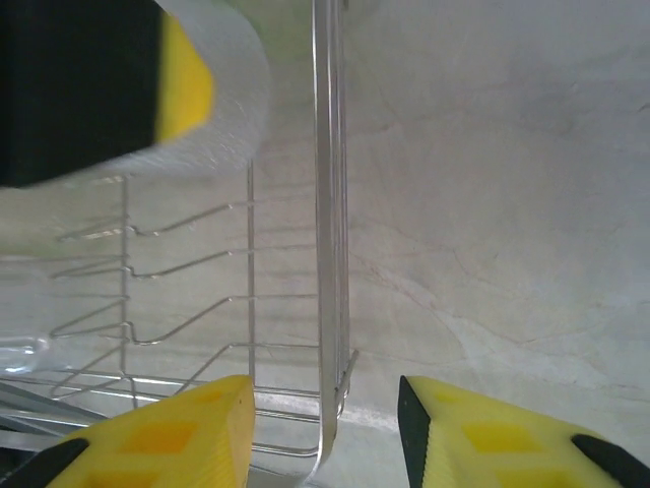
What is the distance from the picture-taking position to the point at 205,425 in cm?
6.8

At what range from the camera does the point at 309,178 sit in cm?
27.3

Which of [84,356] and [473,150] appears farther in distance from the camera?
[84,356]

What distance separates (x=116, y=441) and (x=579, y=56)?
0.889 ft

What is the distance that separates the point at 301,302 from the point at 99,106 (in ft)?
0.639

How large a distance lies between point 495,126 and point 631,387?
156mm

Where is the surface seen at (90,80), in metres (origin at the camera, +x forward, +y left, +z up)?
(0.091, 0.053, 0.038)

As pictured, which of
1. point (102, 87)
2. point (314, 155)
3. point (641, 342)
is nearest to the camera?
point (102, 87)

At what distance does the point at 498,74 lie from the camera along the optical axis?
9.18 inches

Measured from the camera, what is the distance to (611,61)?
0.213 metres

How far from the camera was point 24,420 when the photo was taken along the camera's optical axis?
1.187 feet

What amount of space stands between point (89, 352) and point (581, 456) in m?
0.371

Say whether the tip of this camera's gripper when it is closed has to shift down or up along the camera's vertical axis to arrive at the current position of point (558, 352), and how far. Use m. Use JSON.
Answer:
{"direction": "down", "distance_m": 0.023}

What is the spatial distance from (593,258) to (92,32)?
239 millimetres

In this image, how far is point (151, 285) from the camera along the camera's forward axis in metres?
0.318

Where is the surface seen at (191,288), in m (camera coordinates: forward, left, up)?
(0.304, 0.098, -0.033)

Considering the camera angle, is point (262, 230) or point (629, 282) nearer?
point (629, 282)

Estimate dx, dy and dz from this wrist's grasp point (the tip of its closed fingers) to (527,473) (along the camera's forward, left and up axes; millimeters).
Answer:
(-36, -28, 2)

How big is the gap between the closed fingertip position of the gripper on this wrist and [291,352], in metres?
0.183

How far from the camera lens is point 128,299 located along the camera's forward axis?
0.326 metres

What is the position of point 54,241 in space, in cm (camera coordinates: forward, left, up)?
(36.1, 24.3, 0.4)

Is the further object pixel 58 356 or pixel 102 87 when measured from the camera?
pixel 58 356

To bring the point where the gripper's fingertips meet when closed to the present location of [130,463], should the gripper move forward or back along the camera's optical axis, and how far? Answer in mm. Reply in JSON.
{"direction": "back", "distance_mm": 35}

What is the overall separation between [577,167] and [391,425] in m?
0.184

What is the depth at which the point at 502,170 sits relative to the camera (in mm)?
230

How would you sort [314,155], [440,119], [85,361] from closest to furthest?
[440,119], [314,155], [85,361]

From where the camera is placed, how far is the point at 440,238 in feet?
0.788
